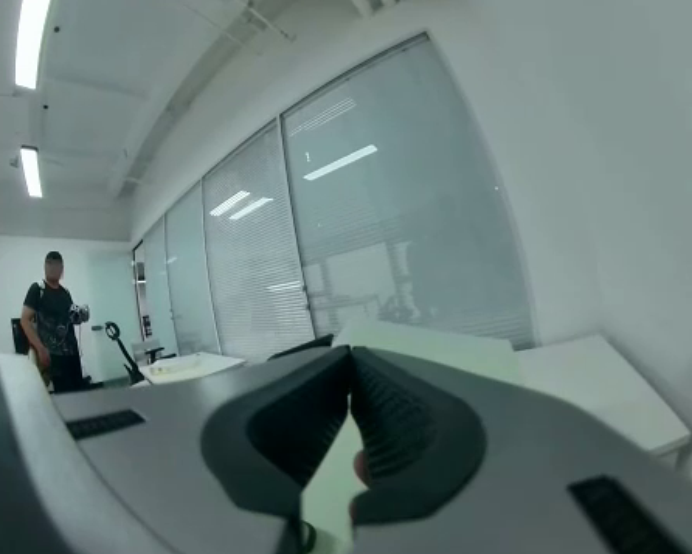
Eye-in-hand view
### In this picture, how far from the camera is point <307, 221> (cm)? Digits only.
124.0

### Report the depth value at point <211, 70>. (in cm) Digits only.
163.1

### Does the camera see point <326, 157> at a greater distance than point <559, 326>?
yes

